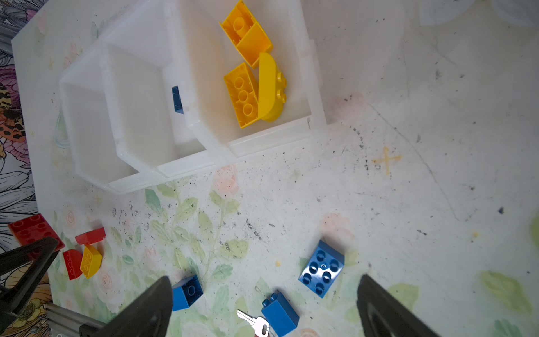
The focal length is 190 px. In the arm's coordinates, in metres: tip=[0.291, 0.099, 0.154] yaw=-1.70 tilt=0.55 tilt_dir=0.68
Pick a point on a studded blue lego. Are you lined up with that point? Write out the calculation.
Studded blue lego: pixel (322, 269)
Spot straight below the gripper: (314, 210)
Offset right in the picture ~ 0.013 m
Offset up in the picture ~ -0.055 m
Picture right, in the arm's axes = (cos(yaw), sin(yaw)) = (cos(-1.70), sin(-1.70)) = (-0.129, -0.992)
Picture up, in the arm's axes = (-sin(yaw), cos(yaw)) = (0.992, -0.129)
Move = offset right * picture right + offset up * picture up = 0.013 * (-0.129, -0.992) + (-0.055) * (0.992, -0.129) = (-0.056, -0.006) m
Target = tip + move = (0.291, 0.099) + (-0.056, -0.006) = (0.235, 0.093) m
Distance to move = sqrt((-0.056)**2 + (-0.006)**2) = 0.056 m
Lined up (within 0.02 m)? 0.056 >= 0.02, so no
